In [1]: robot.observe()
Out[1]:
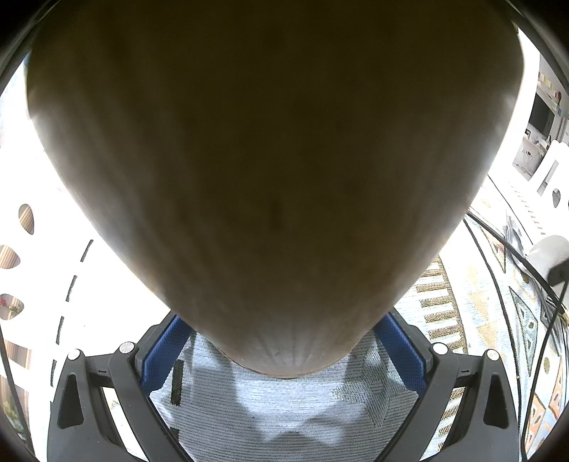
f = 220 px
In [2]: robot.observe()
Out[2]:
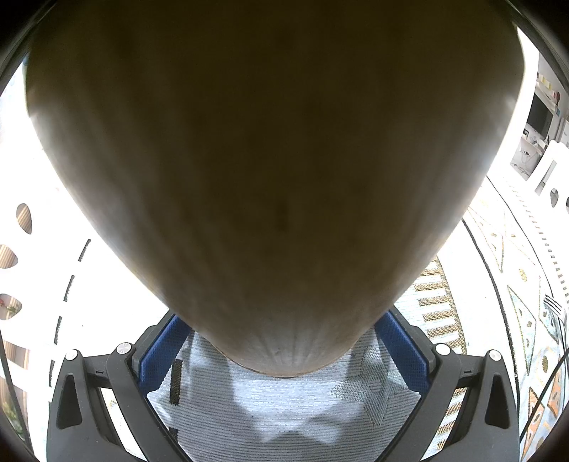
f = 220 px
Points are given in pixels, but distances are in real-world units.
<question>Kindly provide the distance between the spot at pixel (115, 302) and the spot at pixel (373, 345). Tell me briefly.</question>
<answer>About 6.7 in.</answer>
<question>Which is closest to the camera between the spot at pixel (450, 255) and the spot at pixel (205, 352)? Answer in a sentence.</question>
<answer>The closer one is the spot at pixel (205, 352).</answer>
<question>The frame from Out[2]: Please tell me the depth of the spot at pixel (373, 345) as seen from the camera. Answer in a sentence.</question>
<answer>It's about 4.1 in away.</answer>
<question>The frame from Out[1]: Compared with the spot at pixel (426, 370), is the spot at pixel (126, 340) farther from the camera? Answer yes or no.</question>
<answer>yes</answer>
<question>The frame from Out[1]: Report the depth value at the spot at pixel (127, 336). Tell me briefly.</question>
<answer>Looks like 4.1 in.</answer>
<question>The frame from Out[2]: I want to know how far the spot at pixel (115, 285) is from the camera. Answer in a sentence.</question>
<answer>It's 5.0 in away.</answer>
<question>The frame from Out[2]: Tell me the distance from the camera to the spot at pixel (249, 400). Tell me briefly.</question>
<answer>3.4 in.</answer>
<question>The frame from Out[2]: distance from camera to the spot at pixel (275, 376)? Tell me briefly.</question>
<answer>Looks like 3.7 in.</answer>
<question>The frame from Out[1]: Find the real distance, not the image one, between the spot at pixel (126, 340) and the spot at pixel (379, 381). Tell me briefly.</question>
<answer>6.0 in</answer>
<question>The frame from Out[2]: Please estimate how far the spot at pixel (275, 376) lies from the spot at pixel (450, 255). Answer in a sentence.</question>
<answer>They're about 6.0 in apart.</answer>
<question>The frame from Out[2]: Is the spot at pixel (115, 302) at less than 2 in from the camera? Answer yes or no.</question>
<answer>no</answer>
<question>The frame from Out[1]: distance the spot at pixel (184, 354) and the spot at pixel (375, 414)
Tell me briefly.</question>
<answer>About 4.3 in apart.</answer>
